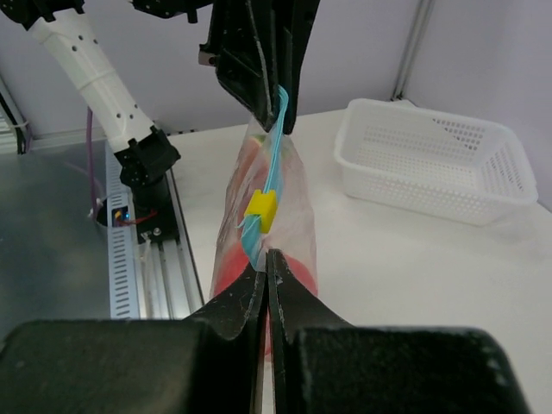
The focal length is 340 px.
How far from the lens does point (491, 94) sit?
76.7cm

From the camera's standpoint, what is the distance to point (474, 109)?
817mm

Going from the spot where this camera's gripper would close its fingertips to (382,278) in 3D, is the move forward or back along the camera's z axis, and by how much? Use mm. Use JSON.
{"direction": "forward", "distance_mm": 401}

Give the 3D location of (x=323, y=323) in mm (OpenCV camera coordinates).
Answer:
(10, 25, 74)

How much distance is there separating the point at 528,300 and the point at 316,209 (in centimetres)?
37.6

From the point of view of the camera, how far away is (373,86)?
3.324 feet

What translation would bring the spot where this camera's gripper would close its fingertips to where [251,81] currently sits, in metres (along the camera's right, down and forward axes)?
(-0.013, -0.108, 0.082)

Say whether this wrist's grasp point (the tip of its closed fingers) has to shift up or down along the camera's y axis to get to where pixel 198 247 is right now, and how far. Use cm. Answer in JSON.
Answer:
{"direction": "down", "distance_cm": 4.3}

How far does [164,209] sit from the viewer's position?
622 mm

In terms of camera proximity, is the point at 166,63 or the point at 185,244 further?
the point at 166,63

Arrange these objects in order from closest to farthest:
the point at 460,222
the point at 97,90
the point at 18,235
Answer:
1. the point at 97,90
2. the point at 18,235
3. the point at 460,222

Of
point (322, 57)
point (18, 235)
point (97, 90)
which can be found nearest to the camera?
point (97, 90)

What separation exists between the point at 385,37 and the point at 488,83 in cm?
29.9

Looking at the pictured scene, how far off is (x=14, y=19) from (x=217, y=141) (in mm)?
428

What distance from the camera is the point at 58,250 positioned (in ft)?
1.832

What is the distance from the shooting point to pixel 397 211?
0.662 meters

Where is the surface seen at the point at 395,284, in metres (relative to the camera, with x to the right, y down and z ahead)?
(0.193, 0.120, 0.543)

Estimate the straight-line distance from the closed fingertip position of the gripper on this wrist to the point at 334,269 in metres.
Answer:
0.428

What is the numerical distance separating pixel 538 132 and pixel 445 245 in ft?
1.098

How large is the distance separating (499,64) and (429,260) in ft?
1.609

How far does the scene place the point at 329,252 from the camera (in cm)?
58.3

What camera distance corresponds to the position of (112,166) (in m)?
0.718

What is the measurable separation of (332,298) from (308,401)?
0.508 metres

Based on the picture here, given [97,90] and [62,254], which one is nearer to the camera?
[97,90]

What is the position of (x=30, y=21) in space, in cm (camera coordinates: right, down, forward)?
(-31.6, -24.3, 43.0)

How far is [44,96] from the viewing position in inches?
28.47
